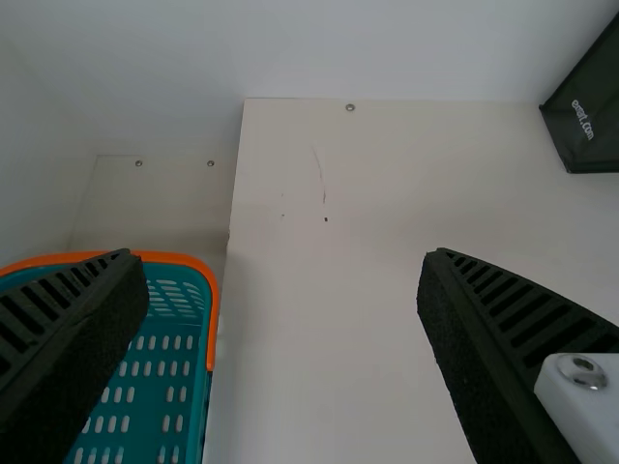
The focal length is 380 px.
Question: Please tell me whether point 467,34 or the teal basket seen at 215,309 is farther from the camera.
Answer: Point 467,34.

Question: Which one's further back, point 69,154 or point 374,14?
Answer: Point 69,154.

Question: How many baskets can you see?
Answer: There's one basket.

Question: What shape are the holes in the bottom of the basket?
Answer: They're small elongated slots.

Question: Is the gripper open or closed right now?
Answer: It's open, with a wide gap between the fingers.

Question: Report the depth value at point 449,398. Give it in centimeters. Roughly is fine. Say it as you would aloud.
Answer: Forty centimetres.

